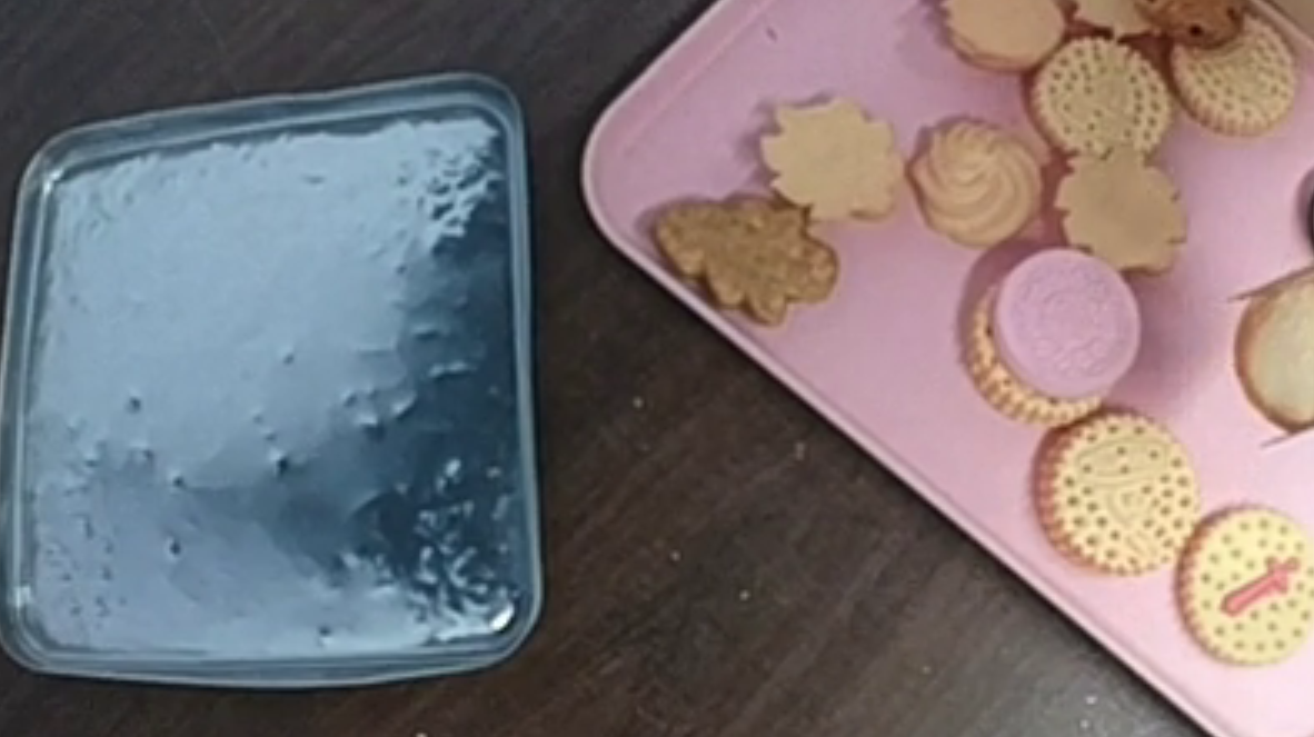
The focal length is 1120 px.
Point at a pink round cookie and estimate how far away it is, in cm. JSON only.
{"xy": [1062, 311], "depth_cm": 31.9}
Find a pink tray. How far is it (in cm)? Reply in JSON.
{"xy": [825, 18], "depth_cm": 36.5}
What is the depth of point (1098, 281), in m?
0.32
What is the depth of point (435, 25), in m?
0.37
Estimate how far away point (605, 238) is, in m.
0.35
